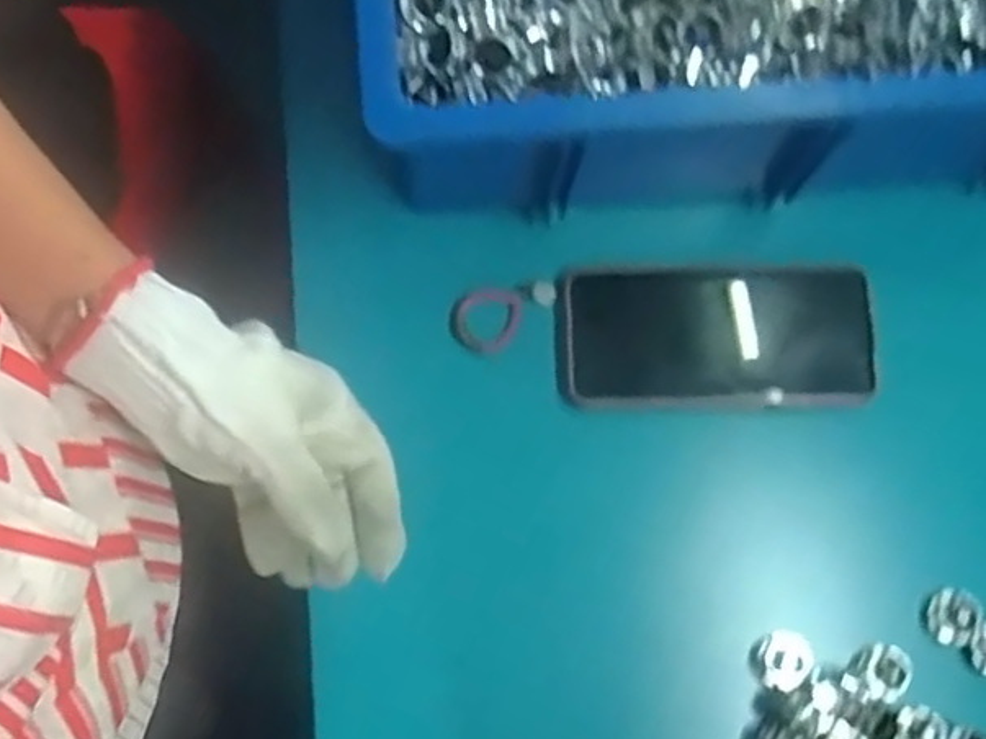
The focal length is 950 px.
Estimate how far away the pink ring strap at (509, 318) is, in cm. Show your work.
Edge pixels: (448, 318), (555, 304)
Real size parallel to the image plane ≈ 6.0 cm
Size in pixels = sqrt((555 - 448)^2 + (318 - 304)^2) = 108 px
Distance from the camera = focal length * real size / size in pixels = 950 * 6.0 / 108 = 52.8 cm
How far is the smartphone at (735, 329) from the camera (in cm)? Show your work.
Edge pixels: (556, 337), (874, 337)
Real size parallel to the image plane ≈ 17.5 cm
Size in pixels = 874 - 556 = 318 px
Distance from the camera = focal length * real size / size in pixels = 950 * 17.5 / 318 = 52.3 cm
